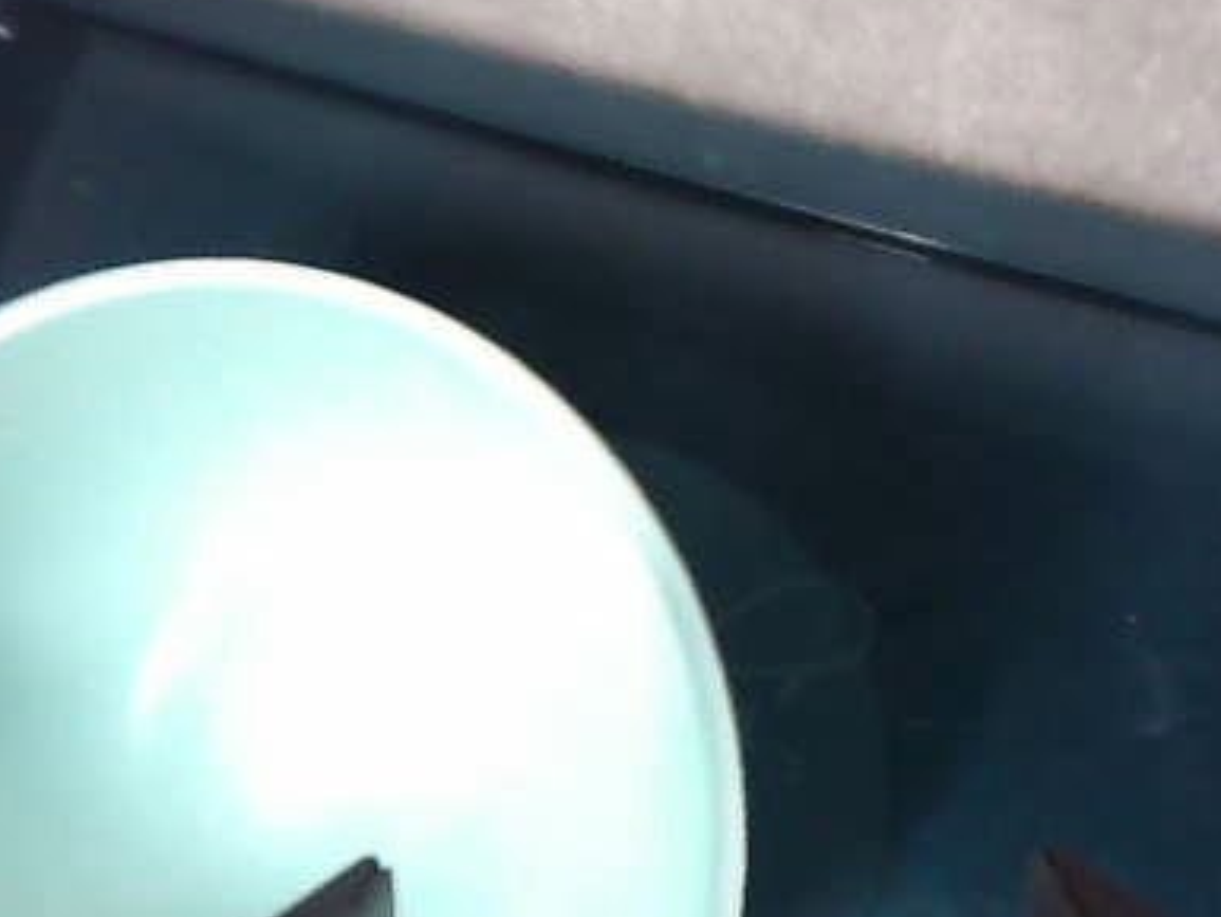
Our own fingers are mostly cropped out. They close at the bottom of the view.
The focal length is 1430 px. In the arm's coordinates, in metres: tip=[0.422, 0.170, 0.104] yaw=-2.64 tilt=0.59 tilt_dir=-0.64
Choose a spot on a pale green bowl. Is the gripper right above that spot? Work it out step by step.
Pale green bowl: pixel (210, 585)
Going straight down, the gripper lands at: (742, 893)
Error right in the image: about -0.085 m
Error up in the image: about 0.037 m
Image right, in the arm's axes = (cos(yaw), sin(yaw)) = (cos(-2.64), sin(-2.64)) = (-0.877, -0.481)
Image up, in the arm's axes = (-sin(yaw), cos(yaw)) = (0.481, -0.877)
Move = error right * image right + error up * image up = -0.085 * (-0.877, -0.481) + 0.037 * (0.481, -0.877) = (0.092, 0.008) m
Goal = tip + move = (0.422, 0.170) + (0.092, 0.008) = (0.514, 0.178) m
Length of the move = sqrt(0.092^2 + 0.008^2) = 0.092 m
Lined up (within 0.02 m)? 0.092 >= 0.02, so no
